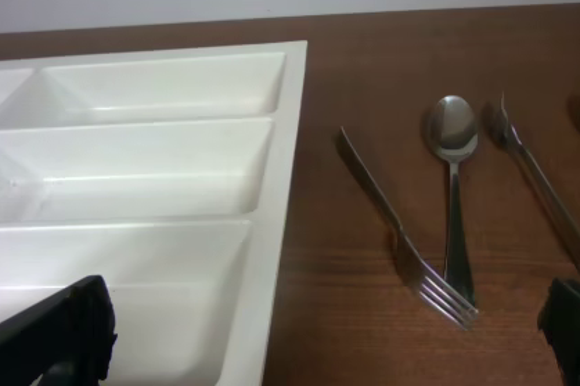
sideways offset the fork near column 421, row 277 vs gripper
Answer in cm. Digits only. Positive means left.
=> -5.7
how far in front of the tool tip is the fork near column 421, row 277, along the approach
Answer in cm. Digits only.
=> 14.3
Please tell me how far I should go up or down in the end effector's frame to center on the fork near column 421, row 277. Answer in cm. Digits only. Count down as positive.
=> 12.3
